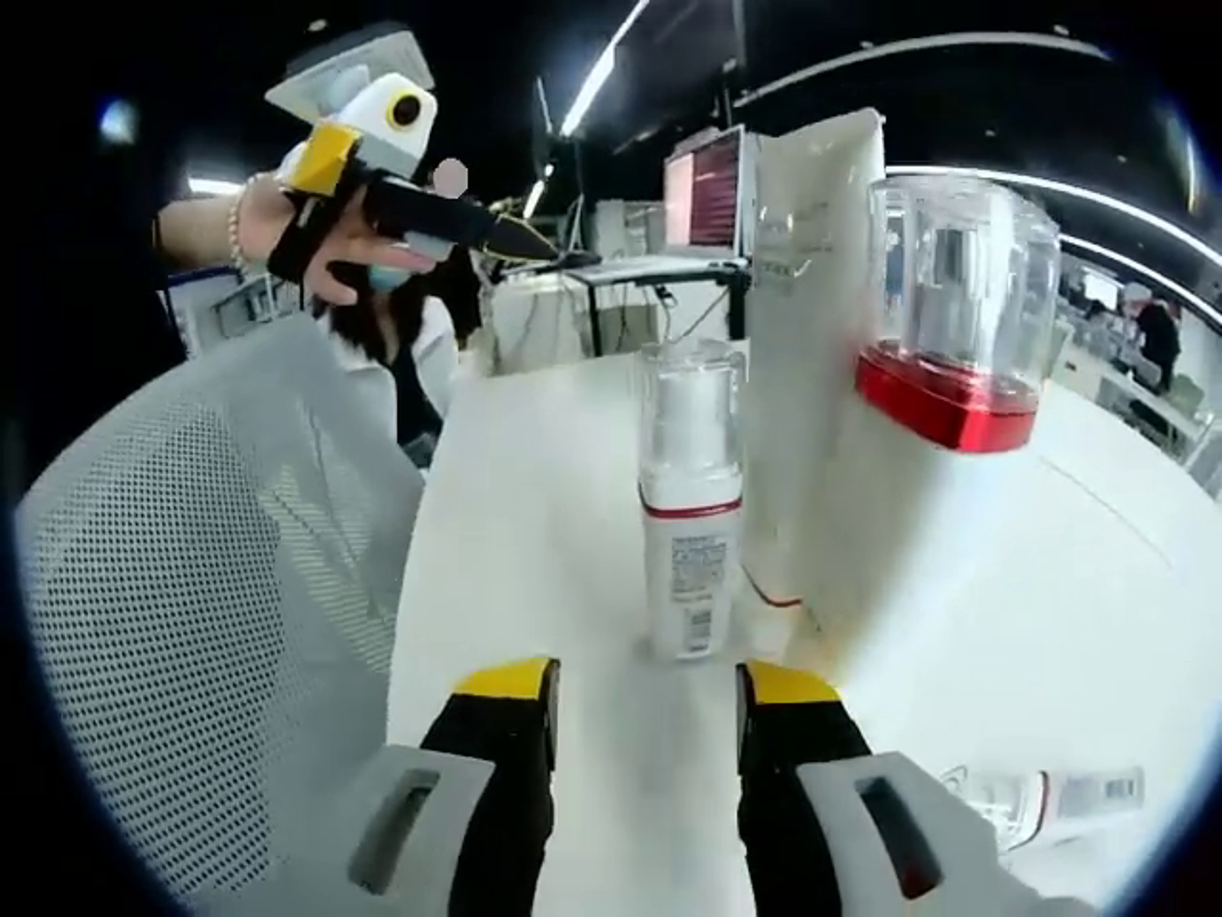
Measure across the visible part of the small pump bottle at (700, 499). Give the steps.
True size ≈ 2.9 cm
Edge pixels: (640, 498), (741, 500)
Size in pixels = √((741 − 640)² + (500 − 498)²) = 101 px
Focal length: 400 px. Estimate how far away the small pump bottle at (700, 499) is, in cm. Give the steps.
Distance from the camera = focal length × true size ÷ size in pixels = 400 × 2.9 ÷ 101 = 11.5 cm
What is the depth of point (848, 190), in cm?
6.6
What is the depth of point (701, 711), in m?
0.136
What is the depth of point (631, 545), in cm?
22.3
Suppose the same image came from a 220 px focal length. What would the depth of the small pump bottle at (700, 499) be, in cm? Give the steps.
Distance from the camera = focal length × true size ÷ size in pixels = 220 × 2.9 ÷ 101 = 6.3 cm
